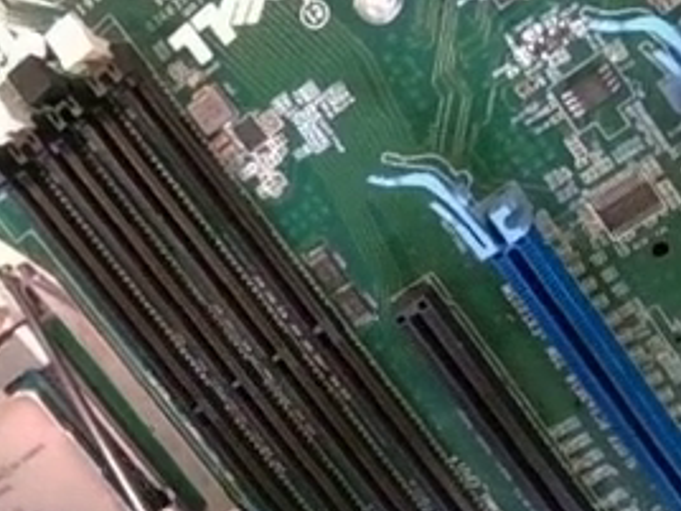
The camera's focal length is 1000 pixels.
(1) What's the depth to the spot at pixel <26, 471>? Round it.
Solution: About 8 inches.
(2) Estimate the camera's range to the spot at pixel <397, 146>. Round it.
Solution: About 8 inches.
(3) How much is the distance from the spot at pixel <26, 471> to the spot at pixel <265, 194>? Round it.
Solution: About 3 inches.
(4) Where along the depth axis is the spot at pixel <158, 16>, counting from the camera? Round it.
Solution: About 7 inches.
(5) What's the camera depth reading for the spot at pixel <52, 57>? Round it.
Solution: About 7 inches.
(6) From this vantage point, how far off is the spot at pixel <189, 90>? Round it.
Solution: About 8 inches.
